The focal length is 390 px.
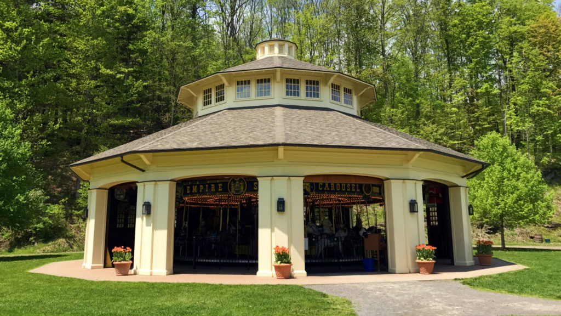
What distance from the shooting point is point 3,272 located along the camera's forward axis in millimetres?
13906

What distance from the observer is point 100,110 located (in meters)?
33.4

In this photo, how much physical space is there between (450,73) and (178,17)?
2990cm

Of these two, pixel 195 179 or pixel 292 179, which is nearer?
pixel 292 179

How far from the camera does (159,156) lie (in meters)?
13.7

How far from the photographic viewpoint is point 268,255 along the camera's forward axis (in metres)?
12.5

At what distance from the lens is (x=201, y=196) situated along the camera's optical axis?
586 inches

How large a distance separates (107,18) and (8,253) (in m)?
23.4

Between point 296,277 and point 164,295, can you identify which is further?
point 296,277

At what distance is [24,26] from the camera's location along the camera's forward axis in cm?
3272

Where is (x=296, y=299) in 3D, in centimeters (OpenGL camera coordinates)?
(34, -309, -863)

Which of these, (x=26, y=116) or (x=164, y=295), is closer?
(x=164, y=295)

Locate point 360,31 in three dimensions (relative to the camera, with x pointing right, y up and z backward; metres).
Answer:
(8.37, 13.26, -41.41)

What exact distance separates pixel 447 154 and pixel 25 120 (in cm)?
2968

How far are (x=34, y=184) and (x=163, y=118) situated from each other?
55.8 ft

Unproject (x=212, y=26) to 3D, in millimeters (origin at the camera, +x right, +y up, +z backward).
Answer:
(-7824, 15172, -45594)

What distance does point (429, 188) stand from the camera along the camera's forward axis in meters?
17.8

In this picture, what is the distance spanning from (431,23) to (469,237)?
3437 cm

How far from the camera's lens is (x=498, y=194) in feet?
81.9

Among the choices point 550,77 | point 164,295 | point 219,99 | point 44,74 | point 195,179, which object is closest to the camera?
point 164,295

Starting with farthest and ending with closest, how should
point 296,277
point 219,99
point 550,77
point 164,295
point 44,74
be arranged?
point 550,77 → point 44,74 → point 219,99 → point 296,277 → point 164,295

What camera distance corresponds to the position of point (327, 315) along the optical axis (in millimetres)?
7262

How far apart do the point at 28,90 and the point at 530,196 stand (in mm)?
35606
